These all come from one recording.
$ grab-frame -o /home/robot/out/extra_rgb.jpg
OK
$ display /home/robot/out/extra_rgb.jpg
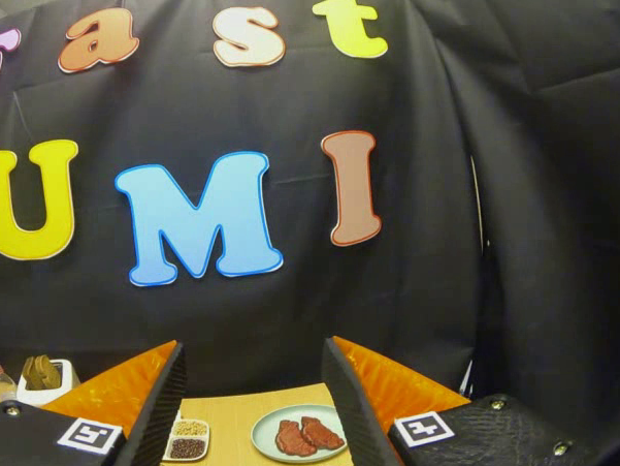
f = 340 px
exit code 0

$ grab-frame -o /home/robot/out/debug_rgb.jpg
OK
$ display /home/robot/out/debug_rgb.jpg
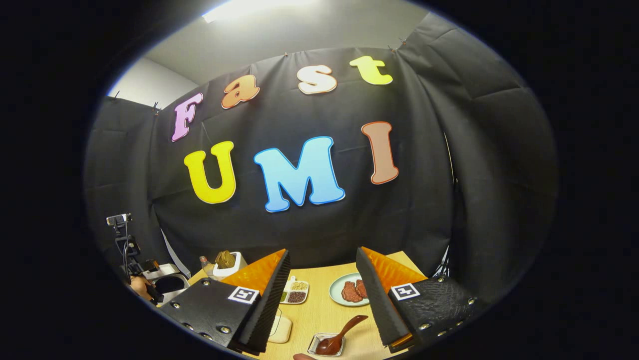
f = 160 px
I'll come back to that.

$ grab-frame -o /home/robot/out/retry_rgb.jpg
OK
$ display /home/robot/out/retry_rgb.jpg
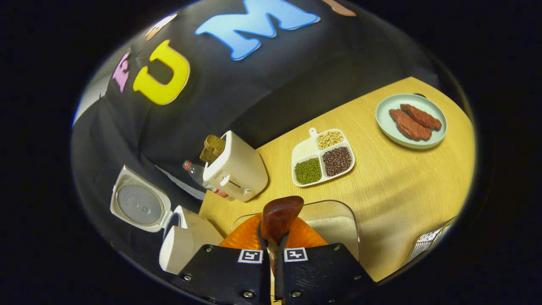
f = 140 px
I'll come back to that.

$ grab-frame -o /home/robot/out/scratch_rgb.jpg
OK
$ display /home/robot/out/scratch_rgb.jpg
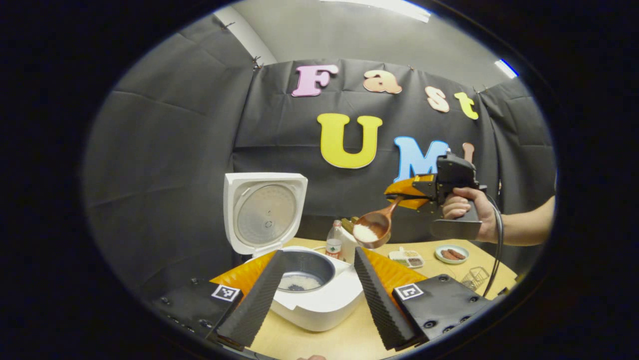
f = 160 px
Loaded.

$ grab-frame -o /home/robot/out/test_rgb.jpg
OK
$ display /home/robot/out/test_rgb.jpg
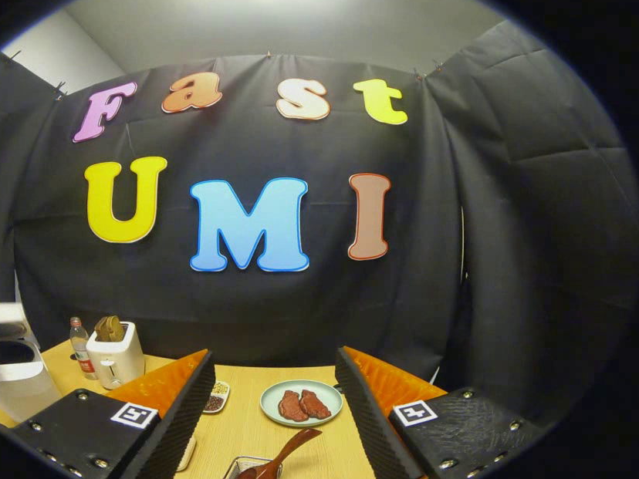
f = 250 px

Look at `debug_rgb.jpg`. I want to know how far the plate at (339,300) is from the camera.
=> 404 mm
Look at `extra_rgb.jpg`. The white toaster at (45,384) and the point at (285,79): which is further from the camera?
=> the point at (285,79)
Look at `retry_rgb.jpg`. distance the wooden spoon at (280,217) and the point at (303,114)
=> 428 mm
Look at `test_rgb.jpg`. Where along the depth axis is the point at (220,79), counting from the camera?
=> 692 mm
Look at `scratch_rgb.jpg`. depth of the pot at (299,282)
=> 436 mm
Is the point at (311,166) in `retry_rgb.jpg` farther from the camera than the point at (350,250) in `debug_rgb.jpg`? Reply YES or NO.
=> NO
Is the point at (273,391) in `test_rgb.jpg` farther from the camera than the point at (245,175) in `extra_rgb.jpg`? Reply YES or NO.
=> NO
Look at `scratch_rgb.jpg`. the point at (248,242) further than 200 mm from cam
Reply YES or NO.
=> YES
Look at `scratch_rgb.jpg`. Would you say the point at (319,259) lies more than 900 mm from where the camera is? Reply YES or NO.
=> NO
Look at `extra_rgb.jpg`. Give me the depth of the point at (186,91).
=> 677 mm
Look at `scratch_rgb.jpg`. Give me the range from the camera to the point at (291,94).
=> 855 mm
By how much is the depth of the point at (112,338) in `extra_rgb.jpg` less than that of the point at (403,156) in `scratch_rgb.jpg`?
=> 183 mm
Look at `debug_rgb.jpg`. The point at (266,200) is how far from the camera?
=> 659 mm
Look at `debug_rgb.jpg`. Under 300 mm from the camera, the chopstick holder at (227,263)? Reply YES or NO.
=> NO
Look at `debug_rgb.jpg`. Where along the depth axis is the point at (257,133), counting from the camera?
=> 650 mm
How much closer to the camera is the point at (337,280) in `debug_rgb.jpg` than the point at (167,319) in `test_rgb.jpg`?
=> 104 mm
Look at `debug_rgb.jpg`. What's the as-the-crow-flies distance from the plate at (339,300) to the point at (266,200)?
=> 535 mm
